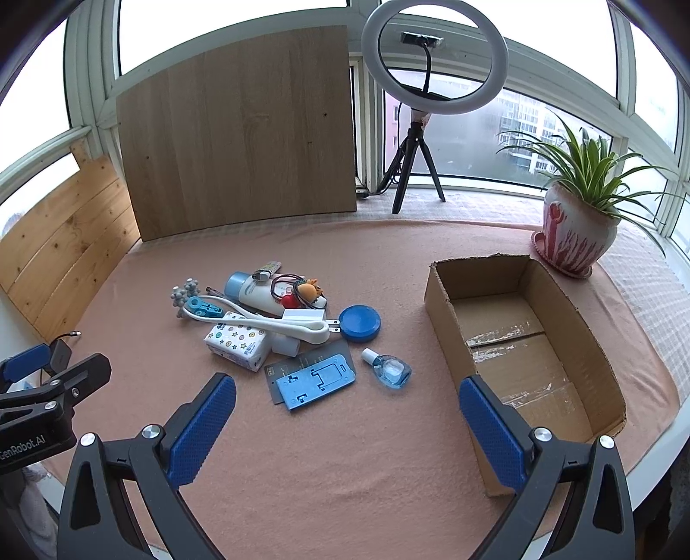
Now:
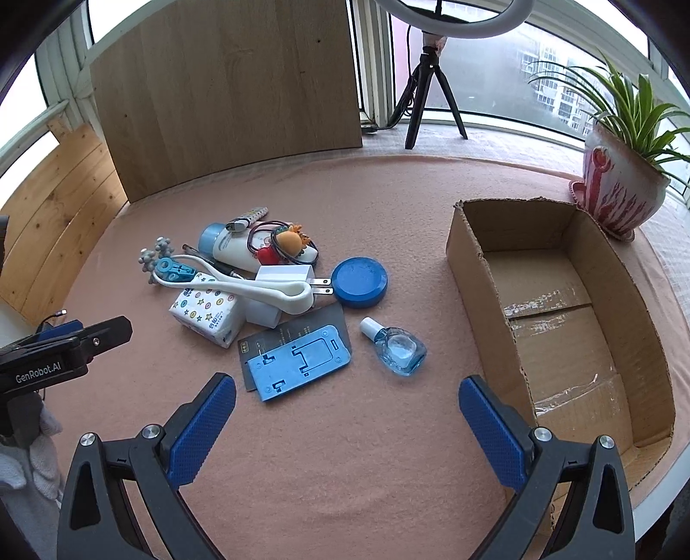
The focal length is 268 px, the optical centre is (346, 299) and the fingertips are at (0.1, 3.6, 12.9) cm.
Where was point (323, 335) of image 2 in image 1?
[334, 361]
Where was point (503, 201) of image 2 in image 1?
[467, 260]
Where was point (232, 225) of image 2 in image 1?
[257, 275]
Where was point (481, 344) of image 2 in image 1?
[452, 366]
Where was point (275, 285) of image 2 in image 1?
[300, 323]
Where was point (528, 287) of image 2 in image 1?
[490, 323]
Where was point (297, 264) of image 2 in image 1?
[312, 309]
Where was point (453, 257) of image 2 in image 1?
[429, 305]
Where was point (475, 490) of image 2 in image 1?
[456, 471]
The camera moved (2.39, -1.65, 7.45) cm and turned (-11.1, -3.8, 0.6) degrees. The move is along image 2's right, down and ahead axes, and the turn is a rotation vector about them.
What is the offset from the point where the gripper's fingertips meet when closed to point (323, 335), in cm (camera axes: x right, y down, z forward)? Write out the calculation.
In image 1: (334, 361)
Lens distortion: small
With the camera's turn undone = (334, 361) rotated by (11.1, 3.8, -0.6) degrees = (352, 308)
Disparity in x = 352 - 323 = 29 px
Pixels from centre = 352 - 346 = 6 px
Depth = (focal length * move right - pixels from centre * move ahead) / disparity = (268 * 2.39 - 6 * 7.45) / 29 = (640.52 - 44.7) / 29 = 595.82 / 29 = 20.5 cm
Right of the camera = (x - centre x) * depth / focal length = (323 - 346) * 20.5 / 268 = -1.8 cm
Down from the camera = (y - centre y) * depth / focal length = (335 - 299) * 20.5 / 268 = 2.8 cm
From the fingertips = (right, down, depth) - fingertips = (-1.8, 2.8, 20.5) - (0.1, 3.6, 12.9) = (-1.9, -0.8, 7.6) cm
Would closing now pinch that exact spot? no
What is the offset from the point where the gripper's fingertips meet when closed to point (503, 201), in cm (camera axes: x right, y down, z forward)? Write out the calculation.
In image 1: (467, 260)
Lens distortion: too large to triangulate
Depth by eye ~ 19.3 cm
Right of the camera ~ 13.6 cm
Down from the camera ~ -8.5 cm
From the fingertips = (right, down, depth) - fingertips = (13.6, -8.5, 19.3) - (0.1, 3.6, 12.9) = (13.5, -12.1, 6.4) cm
Would closing now pinch that exact spot? no
